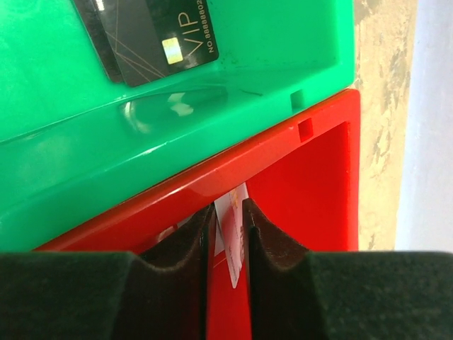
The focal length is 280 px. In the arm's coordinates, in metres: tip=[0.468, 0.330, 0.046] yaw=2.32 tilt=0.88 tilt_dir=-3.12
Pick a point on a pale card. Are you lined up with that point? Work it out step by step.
Pale card: pixel (233, 227)
Where the gripper would land if lowered vertically: (229, 203)
Error right in the picture ≈ -0.005 m
Error up in the picture ≈ -0.009 m
Picture right, in the arm's axes = (cos(yaw), sin(yaw)) = (cos(2.32), sin(2.32)) = (-0.681, 0.732)
Picture up, in the arm's axes = (-sin(yaw), cos(yaw)) = (-0.732, -0.681)
Move = error right · picture right + error up · picture up = -0.005 · (-0.681, 0.732) + (-0.009) · (-0.732, -0.681) = (0.010, 0.002) m
Goal = tip + move = (0.468, 0.330) + (0.010, 0.002) = (0.478, 0.332) m
Distance to move = √(0.010² + 0.002²) = 0.010 m
Lined up (within 0.02 m)? 0.010 < 0.02, so yes
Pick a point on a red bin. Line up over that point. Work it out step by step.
Red bin: pixel (311, 178)
Where the gripper would land if lowered vertically: (229, 203)
Error right in the picture ≈ 0.025 m
Error up in the picture ≈ 0.016 m
Picture right, in the arm's axes = (cos(yaw), sin(yaw)) = (cos(2.32), sin(2.32)) = (-0.681, 0.732)
Picture up, in the arm's axes = (-sin(yaw), cos(yaw)) = (-0.732, -0.681)
Move = error right · picture right + error up · picture up = 0.025 · (-0.681, 0.732) + 0.016 · (-0.732, -0.681) = (-0.029, 0.007) m
Goal = tip + move = (0.468, 0.330) + (-0.029, 0.007) = (0.439, 0.337) m
Distance to move = √((-0.029)² + 0.007²) = 0.030 m
Lined up to begin with (within 0.02 m)? 0.030 ≥ 0.02, so no
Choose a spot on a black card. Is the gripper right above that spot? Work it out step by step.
Black card: pixel (152, 36)
Where the gripper would land if lowered vertically: (229, 203)
Error right in the picture ≈ -0.027 m
Error up in the picture ≈ 0.083 m
Picture right, in the arm's axes = (cos(yaw), sin(yaw)) = (cos(2.32), sin(2.32)) = (-0.681, 0.732)
Picture up, in the arm's axes = (-sin(yaw), cos(yaw)) = (-0.732, -0.681)
Move = error right · picture right + error up · picture up = -0.027 · (-0.681, 0.732) + 0.083 · (-0.732, -0.681) = (-0.042, -0.076) m
Goal = tip + move = (0.468, 0.330) + (-0.042, -0.076) = (0.426, 0.254) m
Distance to move = √((-0.042)² + (-0.076)²) = 0.087 m
Lined up (within 0.02 m)? 0.087 ≥ 0.02, so no
